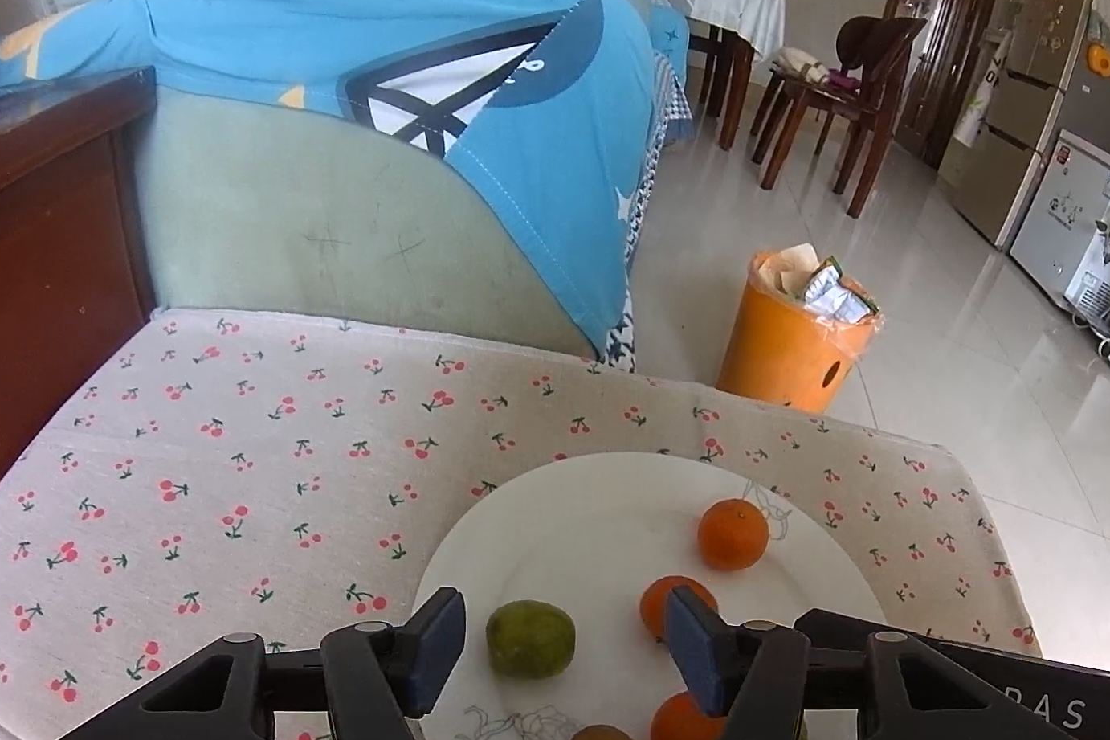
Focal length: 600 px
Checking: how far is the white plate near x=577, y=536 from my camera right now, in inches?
10.6 in

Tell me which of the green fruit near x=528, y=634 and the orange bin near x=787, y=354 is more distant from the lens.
the orange bin

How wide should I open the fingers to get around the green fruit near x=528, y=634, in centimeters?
3.2 cm

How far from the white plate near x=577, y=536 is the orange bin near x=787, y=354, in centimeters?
55.9 cm

